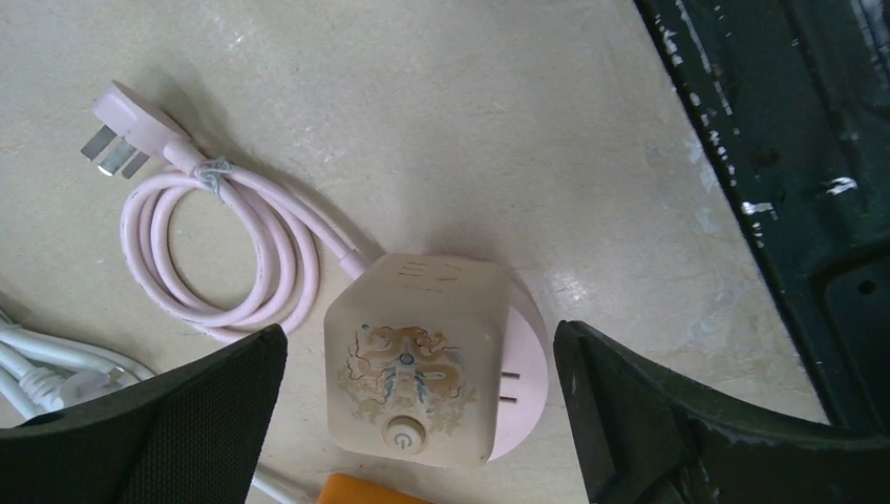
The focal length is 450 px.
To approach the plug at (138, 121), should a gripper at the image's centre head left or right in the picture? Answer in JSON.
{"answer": "left"}
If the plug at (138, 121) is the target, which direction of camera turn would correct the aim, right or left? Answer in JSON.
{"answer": "left"}
